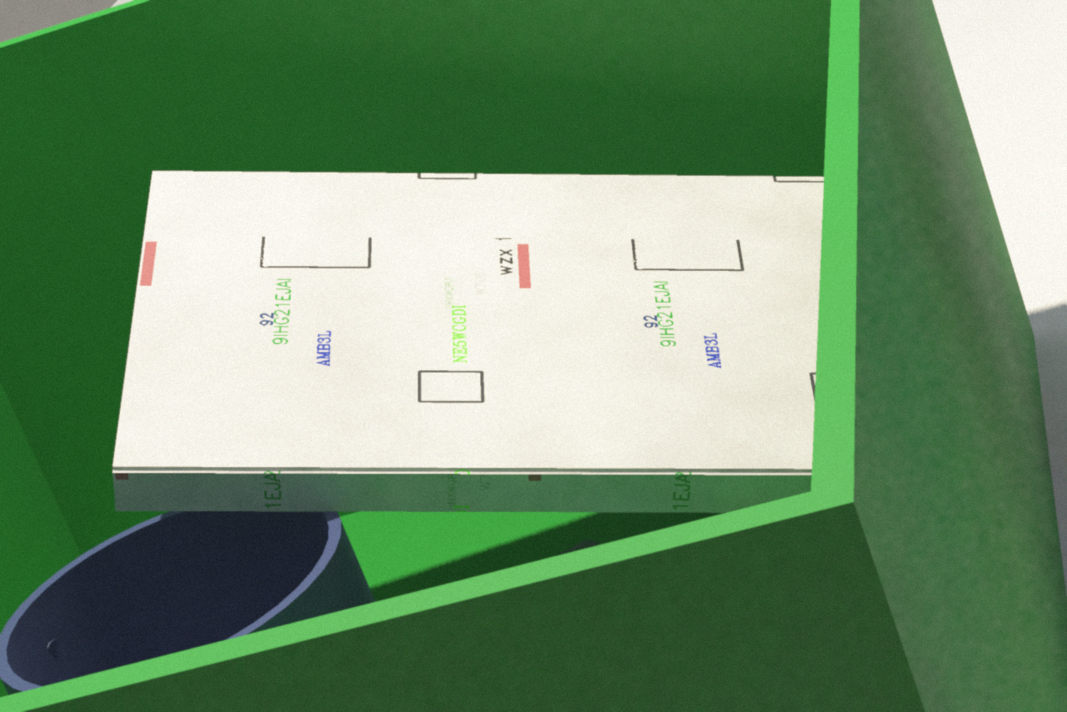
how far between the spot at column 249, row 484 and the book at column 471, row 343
7.0 centimeters

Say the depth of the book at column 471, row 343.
66.3 centimeters

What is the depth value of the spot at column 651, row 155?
76.3 centimeters

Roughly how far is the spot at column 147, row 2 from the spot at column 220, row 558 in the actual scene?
17.7 centimeters

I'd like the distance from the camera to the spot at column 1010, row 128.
92.6 centimeters

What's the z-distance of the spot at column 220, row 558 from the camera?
66.7 centimeters

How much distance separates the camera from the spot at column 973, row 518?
49.4 centimeters

